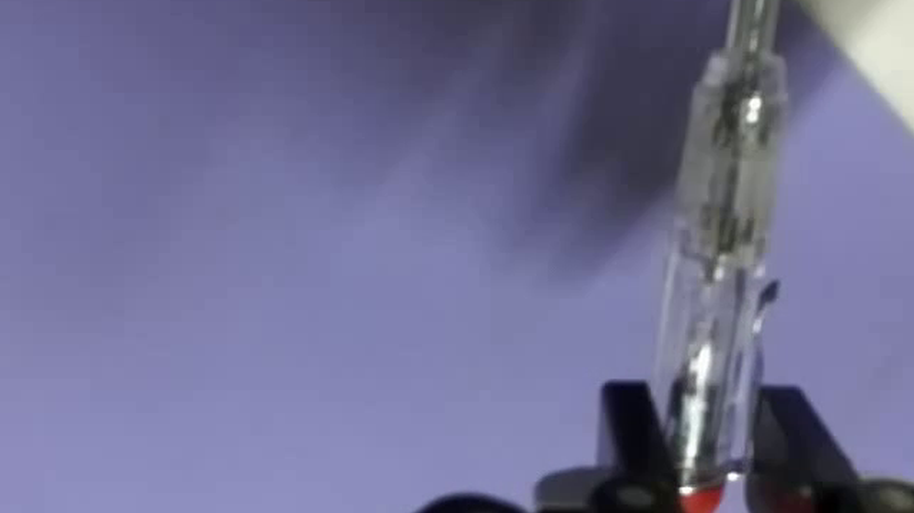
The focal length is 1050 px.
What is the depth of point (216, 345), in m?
0.230
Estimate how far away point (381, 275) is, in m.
0.225
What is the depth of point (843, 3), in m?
0.204
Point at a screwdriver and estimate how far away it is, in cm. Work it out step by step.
Position in the image: (735, 160)
Endpoints: (681, 163), (777, 175)
Size in pixels = sqrt((777 - 681)^2 + (175 - 163)^2) = 97 px
Physical size: about 1.4 cm
Depth = focal length * physical size / size in pixels = 1050 * 1.4 / 97 = 15.2 cm
